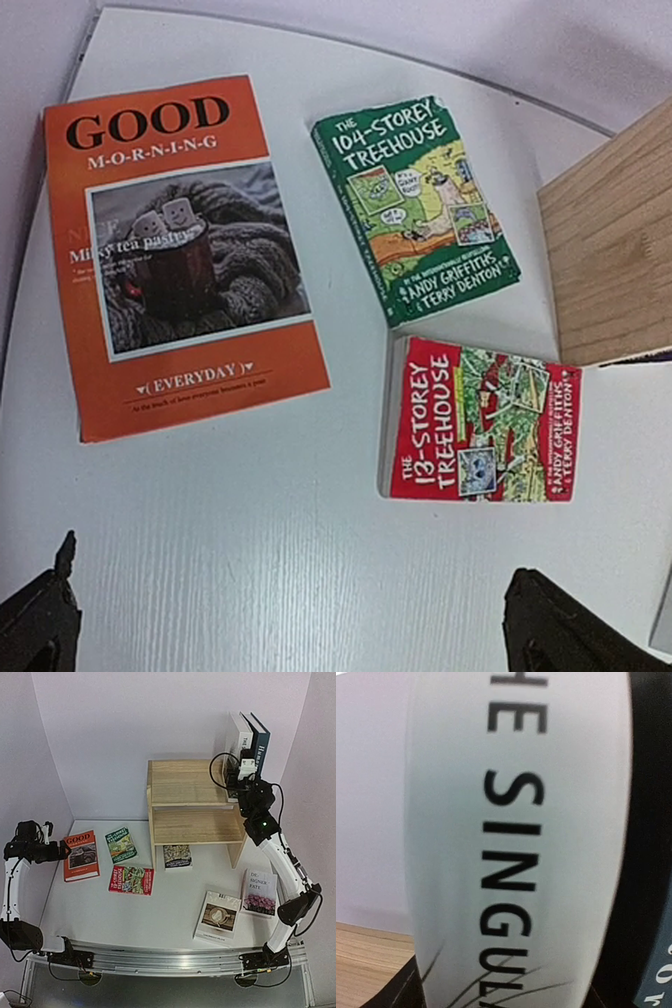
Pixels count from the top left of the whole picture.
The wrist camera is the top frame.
fingertip offset to the green paperback near (417, 205): Right: 105 mm, up: 20 mm, forward: 372 mm.
lens-to-red paperback near (483, 419) distance: 408 mm.
the red paperback near (483, 419) L-R distance from jaws: Right: 159 mm.
